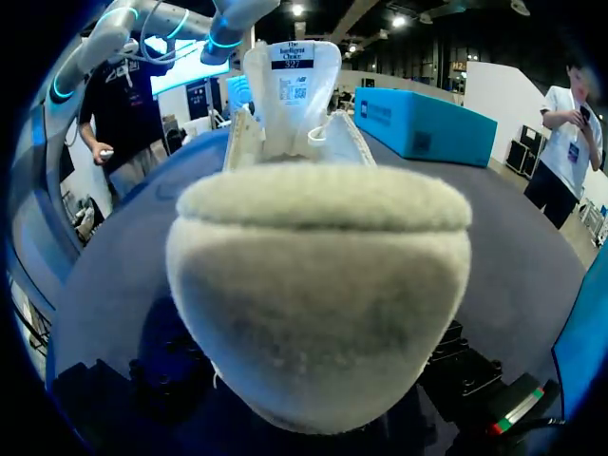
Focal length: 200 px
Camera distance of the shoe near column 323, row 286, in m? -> Around 0.031 m
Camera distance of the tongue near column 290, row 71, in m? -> Around 0.124 m
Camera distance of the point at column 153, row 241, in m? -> Around 0.187 m
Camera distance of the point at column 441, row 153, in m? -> Around 0.352 m
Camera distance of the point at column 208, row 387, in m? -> Around 0.073 m
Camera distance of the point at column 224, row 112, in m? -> Around 3.346 m
